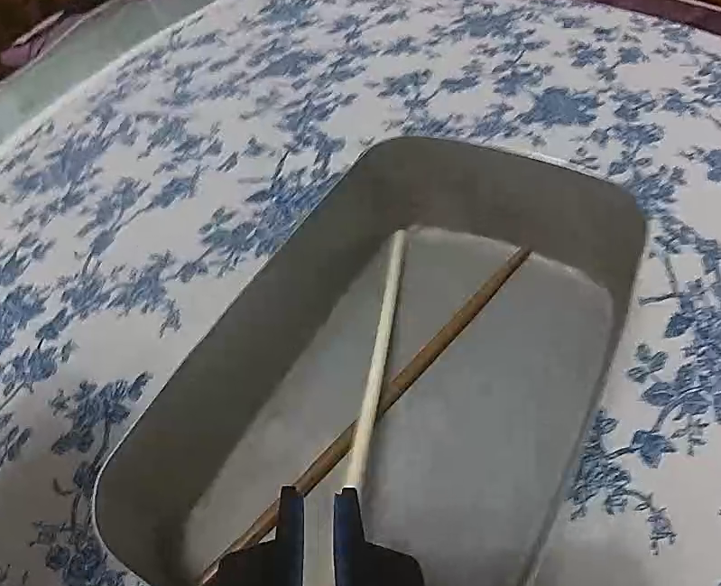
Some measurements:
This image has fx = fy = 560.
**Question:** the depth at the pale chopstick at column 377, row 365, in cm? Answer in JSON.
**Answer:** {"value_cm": 22}

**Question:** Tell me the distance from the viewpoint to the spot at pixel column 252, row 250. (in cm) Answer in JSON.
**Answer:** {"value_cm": 29}

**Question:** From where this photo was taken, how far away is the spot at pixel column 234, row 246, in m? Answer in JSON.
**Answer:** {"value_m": 0.29}

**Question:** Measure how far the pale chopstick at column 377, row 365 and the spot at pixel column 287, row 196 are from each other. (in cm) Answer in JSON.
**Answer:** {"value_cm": 14}

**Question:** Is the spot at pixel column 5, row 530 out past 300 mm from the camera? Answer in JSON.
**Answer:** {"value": false}

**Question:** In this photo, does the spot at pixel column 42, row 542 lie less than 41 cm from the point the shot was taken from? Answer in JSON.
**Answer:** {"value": true}

